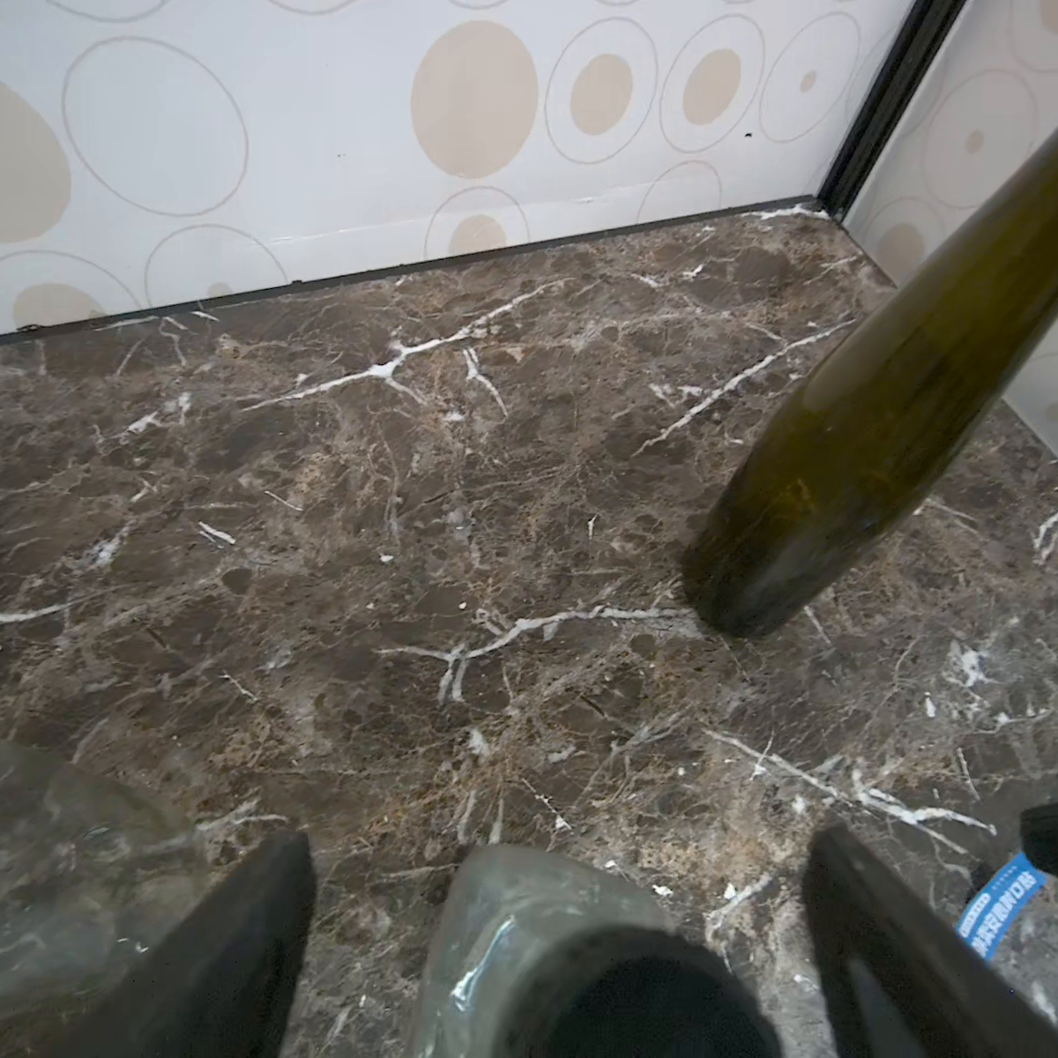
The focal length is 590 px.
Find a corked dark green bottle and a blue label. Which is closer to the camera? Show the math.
Corked dark green bottle: at (845, 460), depth ≈ 24.9 cm
Blue label: at (1016, 883), depth ≈ 31.8 cm
Comparison: 24.9 < 31.8
Closer to the camera: corked dark green bottle
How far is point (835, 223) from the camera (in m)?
0.624
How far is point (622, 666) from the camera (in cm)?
35.7
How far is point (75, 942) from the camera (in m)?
0.262
